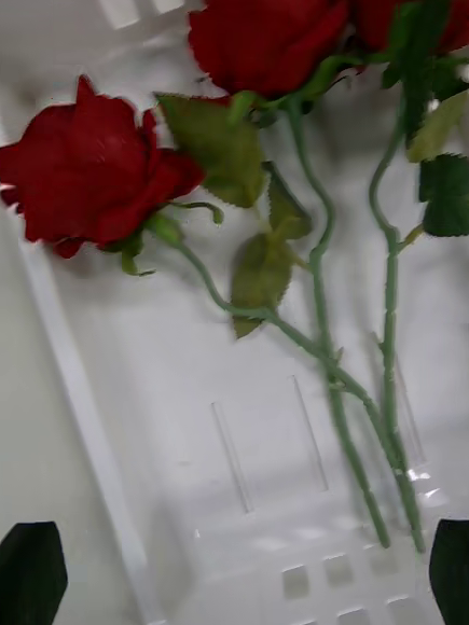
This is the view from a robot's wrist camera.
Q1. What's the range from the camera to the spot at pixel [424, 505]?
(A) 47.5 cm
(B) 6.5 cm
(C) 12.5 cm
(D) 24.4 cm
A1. (D) 24.4 cm

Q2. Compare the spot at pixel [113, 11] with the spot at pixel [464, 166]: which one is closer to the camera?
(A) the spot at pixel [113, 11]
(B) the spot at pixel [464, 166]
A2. (B) the spot at pixel [464, 166]

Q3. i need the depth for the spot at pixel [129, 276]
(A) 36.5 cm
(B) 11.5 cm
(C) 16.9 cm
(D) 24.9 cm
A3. (D) 24.9 cm

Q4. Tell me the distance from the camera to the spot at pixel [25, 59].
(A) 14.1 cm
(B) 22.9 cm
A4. (B) 22.9 cm

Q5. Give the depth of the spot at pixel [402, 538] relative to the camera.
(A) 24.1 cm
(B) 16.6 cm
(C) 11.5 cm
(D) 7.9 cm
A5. (A) 24.1 cm

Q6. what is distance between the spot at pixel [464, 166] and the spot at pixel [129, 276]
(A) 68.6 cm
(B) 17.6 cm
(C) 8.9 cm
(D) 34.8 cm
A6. (B) 17.6 cm

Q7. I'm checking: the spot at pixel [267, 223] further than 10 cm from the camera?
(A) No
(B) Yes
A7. (B) Yes

